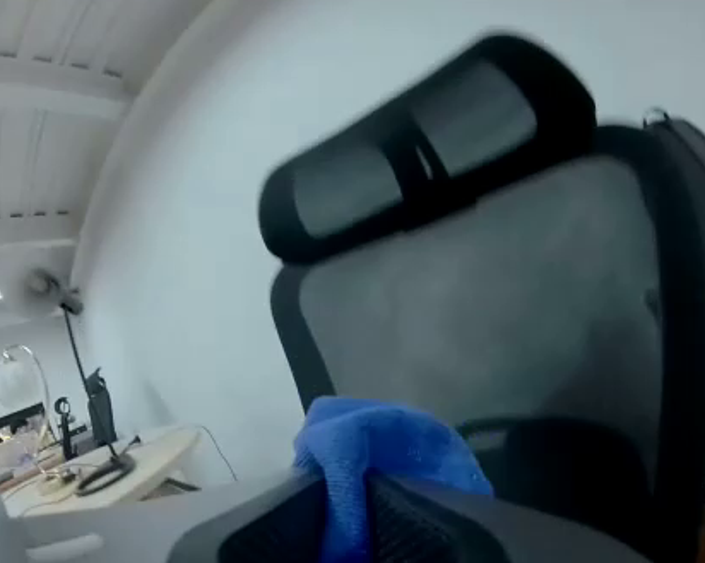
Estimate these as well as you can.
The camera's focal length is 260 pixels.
The spot at (379, 503) sits seventy-six millimetres from the camera.
The cloth located at (353, 505) appears at a camera distance of seventy-seven millimetres.
The camera depth at the spot at (238, 515) is forty-eight millimetres.
As the crow flies, the spot at (368, 512) to the cloth located at (353, 505) is eight millimetres.
The distance separating the spot at (379, 503) and the spot at (356, 481) is roughly thirteen millimetres.
